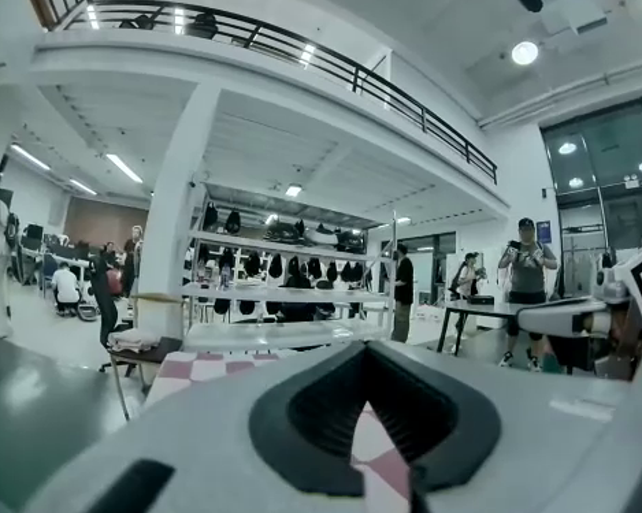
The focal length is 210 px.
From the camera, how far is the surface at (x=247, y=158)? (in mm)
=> 2953 millimeters
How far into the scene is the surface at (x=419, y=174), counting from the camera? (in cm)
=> 235.7 centimeters
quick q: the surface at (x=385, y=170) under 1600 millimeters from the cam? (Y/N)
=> N
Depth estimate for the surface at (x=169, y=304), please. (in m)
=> 1.247 meters
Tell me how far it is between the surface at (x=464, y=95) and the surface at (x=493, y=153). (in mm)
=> 1557 millimeters
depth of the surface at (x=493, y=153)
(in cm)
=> 344.6 centimeters
